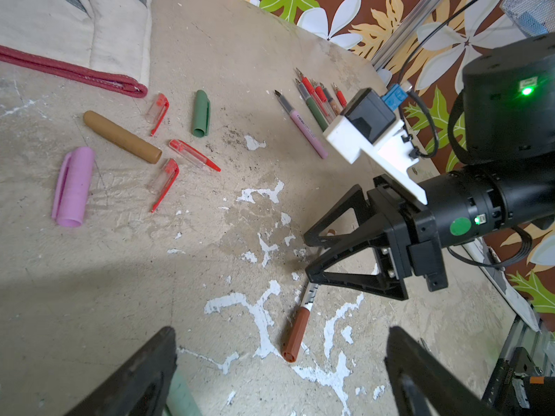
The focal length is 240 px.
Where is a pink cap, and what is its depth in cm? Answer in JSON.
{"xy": [71, 193], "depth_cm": 15.9}
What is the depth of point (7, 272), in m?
0.14
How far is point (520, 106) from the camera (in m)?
0.14
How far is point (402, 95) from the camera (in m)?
0.17
